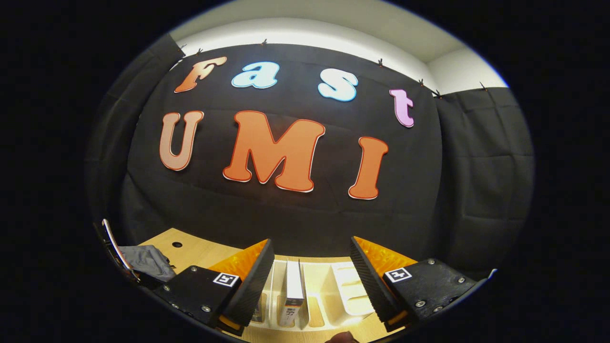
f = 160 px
[request] Tell me which of the point at (417, 243) and the point at (309, 73) sits nearer to the lens.
[reply] point at (309, 73)
[request] Estimate depth: the point at (348, 178). [cm] Number only.
[reply] 62.8
[request] I'd like the distance from the camera to the point at (214, 212). [cm] Number only.
[reply] 59.2
